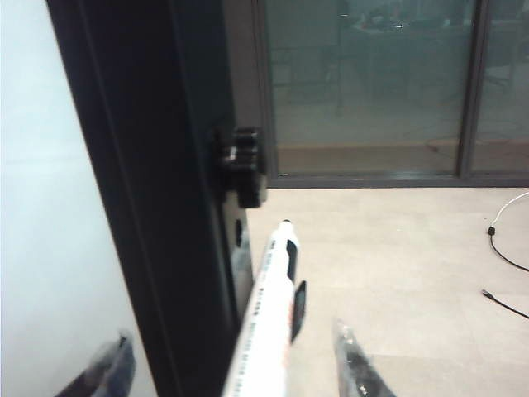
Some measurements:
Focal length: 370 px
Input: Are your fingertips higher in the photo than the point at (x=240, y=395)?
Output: yes
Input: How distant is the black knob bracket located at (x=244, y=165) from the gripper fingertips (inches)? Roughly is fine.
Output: 2 inches
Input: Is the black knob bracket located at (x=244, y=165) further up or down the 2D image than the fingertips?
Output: up
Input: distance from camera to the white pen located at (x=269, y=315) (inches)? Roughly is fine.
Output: 4 inches
